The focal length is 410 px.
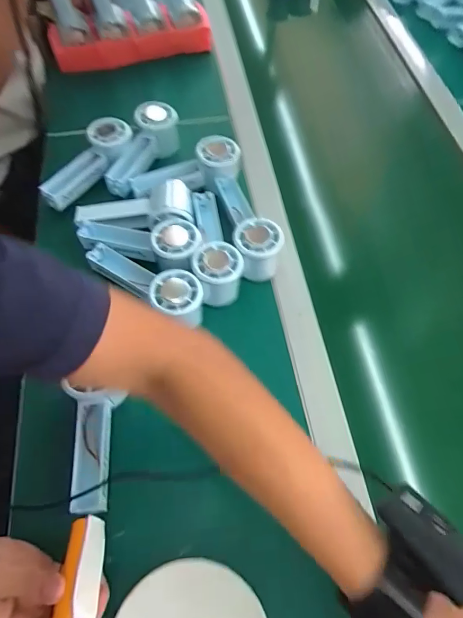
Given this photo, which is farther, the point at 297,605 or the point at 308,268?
the point at 308,268

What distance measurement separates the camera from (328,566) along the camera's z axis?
274mm

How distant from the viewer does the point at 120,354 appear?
0.267 meters

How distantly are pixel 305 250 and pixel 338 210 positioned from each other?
0.208 meters

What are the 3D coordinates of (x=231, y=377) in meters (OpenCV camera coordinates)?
(0.000, 0.047, 0.283)

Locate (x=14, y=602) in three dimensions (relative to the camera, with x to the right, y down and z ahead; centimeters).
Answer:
(-15.8, 21.3, 29.6)

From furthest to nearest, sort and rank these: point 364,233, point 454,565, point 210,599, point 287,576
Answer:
point 364,233
point 287,576
point 210,599
point 454,565

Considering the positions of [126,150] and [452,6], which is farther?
[452,6]

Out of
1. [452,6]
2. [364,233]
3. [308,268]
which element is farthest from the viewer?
[308,268]

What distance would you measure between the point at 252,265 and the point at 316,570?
309mm

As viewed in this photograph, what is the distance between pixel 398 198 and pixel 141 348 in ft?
4.310

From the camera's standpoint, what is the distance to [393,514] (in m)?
0.269

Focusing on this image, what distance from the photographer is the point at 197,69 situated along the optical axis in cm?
77.4

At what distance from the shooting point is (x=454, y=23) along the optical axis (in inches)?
32.48

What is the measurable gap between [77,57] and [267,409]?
69.7 centimetres

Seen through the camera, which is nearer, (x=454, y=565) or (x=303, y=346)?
(x=454, y=565)

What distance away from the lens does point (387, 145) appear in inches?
50.94

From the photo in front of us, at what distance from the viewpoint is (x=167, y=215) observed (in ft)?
1.640

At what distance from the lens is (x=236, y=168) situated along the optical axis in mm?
552

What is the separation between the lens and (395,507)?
0.884ft

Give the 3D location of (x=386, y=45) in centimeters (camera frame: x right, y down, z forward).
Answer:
(36.8, -62.5, 97.0)

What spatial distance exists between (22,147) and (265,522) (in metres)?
0.731

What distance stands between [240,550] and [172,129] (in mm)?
538
